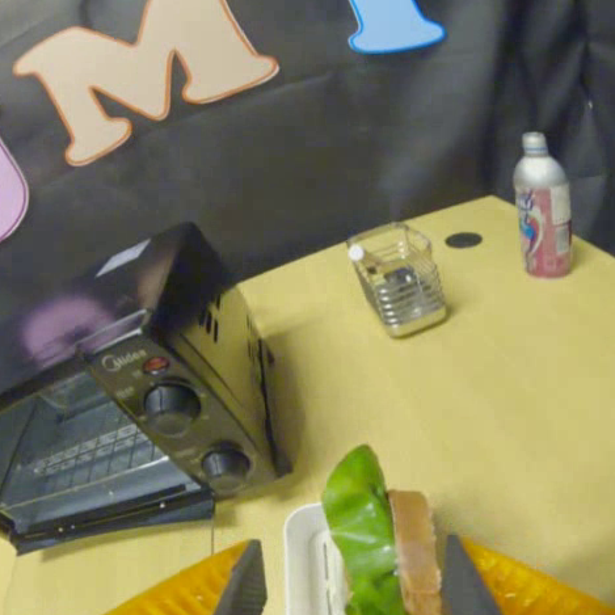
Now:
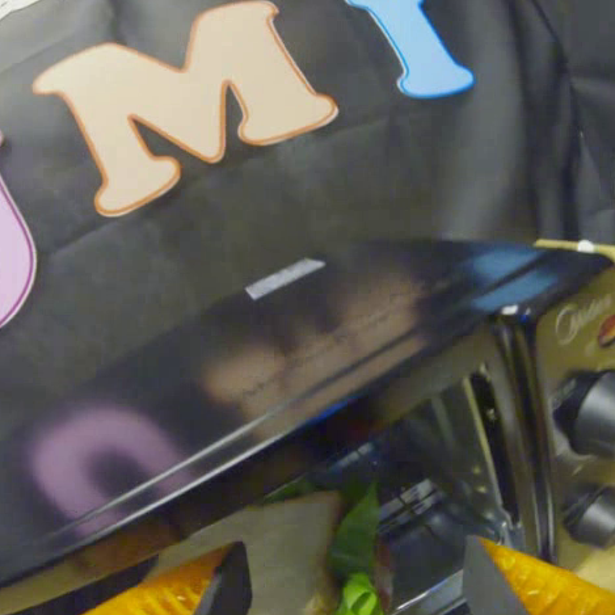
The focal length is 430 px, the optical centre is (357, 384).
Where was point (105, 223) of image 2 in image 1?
[75, 169]
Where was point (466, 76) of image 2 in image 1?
[434, 32]
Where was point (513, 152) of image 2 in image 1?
[476, 107]
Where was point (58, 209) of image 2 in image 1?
[42, 157]
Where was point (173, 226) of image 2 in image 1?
[129, 169]
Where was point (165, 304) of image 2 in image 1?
[123, 230]
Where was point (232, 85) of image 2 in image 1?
[178, 54]
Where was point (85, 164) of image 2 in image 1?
[57, 126]
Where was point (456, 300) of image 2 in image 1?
[86, 342]
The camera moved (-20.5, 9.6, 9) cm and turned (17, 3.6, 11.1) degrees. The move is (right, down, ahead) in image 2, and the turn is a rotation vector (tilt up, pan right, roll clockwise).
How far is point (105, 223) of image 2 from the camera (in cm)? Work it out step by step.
In image 1: (75, 169)
Lens distortion: too large to triangulate
Depth by eye: about 45.6 cm
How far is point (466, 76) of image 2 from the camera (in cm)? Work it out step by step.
In image 1: (434, 32)
Lens distortion: too large to triangulate
Depth by eye: about 54.0 cm
